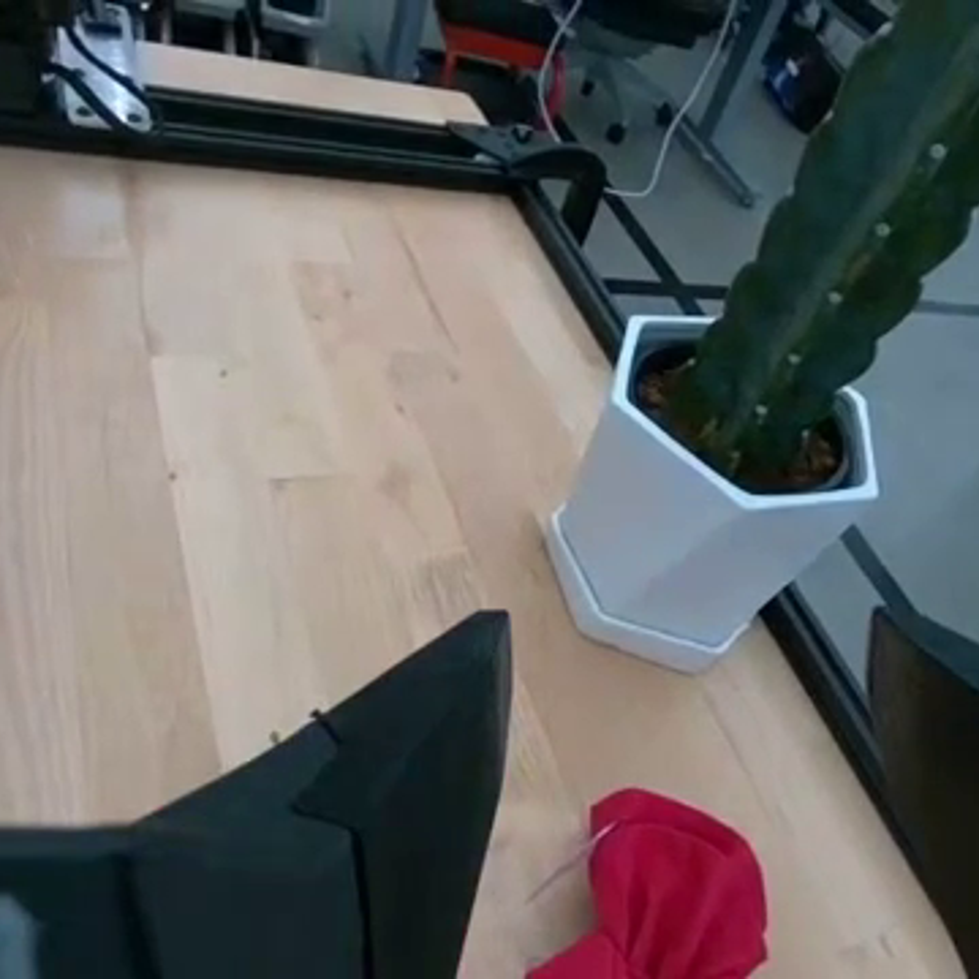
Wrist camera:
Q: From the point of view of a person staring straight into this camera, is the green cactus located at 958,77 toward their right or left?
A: left
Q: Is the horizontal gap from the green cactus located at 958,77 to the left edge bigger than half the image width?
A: yes
